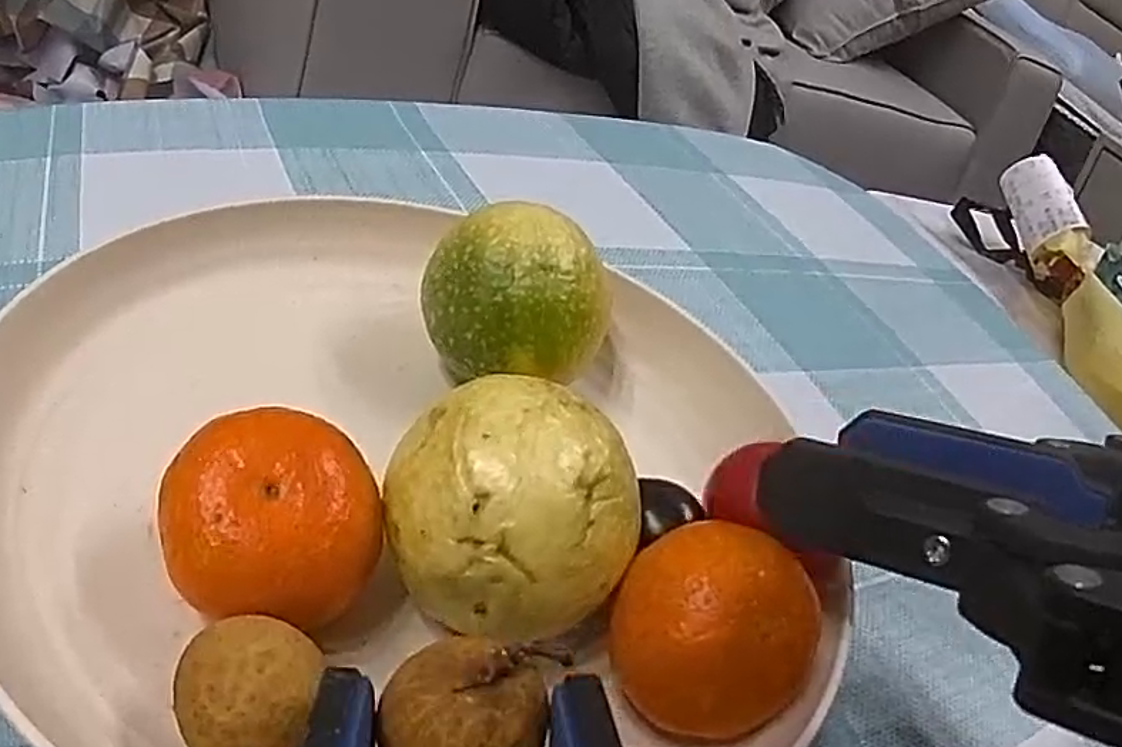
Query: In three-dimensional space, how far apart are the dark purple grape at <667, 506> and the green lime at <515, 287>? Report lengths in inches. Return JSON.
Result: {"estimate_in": 2.4}
